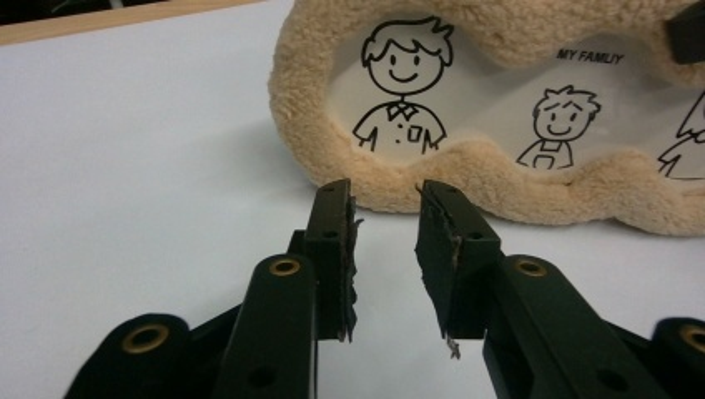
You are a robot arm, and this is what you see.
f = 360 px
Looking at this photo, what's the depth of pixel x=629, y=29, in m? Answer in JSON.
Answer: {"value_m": 0.148}
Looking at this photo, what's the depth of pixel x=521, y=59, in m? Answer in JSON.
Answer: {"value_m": 0.155}
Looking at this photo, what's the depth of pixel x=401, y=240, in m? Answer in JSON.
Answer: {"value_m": 0.197}
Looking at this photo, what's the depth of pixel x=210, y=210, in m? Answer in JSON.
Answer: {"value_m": 0.199}
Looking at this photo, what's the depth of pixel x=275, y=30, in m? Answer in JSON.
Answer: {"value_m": 0.338}
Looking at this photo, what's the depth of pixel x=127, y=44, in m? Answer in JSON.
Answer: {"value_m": 0.301}
